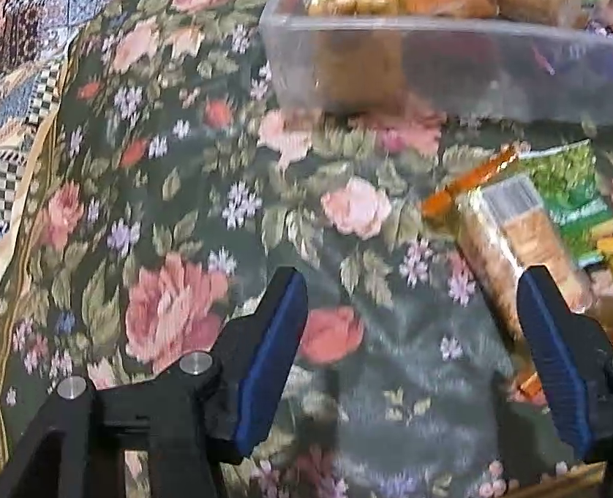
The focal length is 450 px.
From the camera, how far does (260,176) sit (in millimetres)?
244

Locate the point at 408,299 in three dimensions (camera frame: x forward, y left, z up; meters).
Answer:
(0.197, -0.044, -0.023)

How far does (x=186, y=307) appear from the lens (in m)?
0.209

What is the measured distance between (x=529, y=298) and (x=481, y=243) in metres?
0.085

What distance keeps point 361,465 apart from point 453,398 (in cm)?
4.6

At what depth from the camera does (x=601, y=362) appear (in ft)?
0.234

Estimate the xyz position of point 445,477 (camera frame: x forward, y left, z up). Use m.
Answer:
(0.153, -0.047, -0.091)

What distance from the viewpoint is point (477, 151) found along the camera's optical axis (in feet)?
0.761

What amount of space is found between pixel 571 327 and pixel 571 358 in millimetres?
11

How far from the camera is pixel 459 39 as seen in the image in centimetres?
19.3

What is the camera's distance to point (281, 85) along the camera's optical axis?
0.242 m

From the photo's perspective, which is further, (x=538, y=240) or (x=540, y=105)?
(x=540, y=105)

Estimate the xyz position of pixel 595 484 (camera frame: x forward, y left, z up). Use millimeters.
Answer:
(134, -104, -101)

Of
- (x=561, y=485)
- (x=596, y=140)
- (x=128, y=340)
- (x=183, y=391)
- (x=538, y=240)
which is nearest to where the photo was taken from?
(x=183, y=391)

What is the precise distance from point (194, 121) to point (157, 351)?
0.143 m

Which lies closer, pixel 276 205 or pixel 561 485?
pixel 561 485

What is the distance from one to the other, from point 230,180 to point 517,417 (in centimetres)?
18.5

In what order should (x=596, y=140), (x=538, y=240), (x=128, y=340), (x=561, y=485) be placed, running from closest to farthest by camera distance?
(x=561, y=485) → (x=538, y=240) → (x=128, y=340) → (x=596, y=140)

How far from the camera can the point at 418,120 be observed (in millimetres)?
249

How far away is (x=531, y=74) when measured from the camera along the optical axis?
0.206 meters

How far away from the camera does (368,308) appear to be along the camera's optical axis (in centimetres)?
19.7

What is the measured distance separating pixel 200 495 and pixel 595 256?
0.635 ft

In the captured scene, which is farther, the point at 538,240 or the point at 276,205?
the point at 276,205
